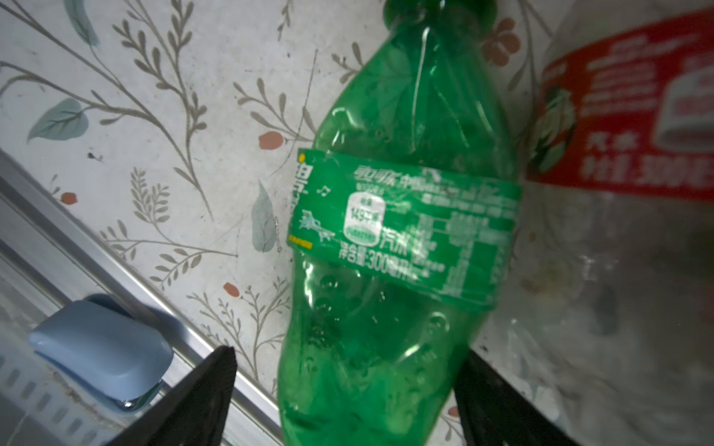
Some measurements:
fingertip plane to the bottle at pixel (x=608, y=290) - 0.8 inches
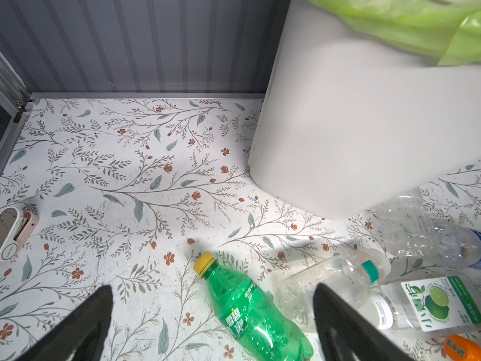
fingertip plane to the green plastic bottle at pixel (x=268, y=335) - 2.6 inches
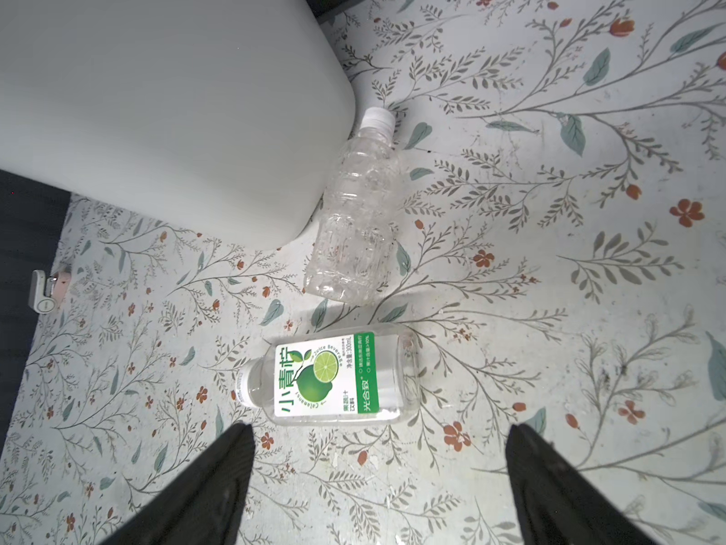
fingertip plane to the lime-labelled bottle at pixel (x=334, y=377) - 4.3 inches
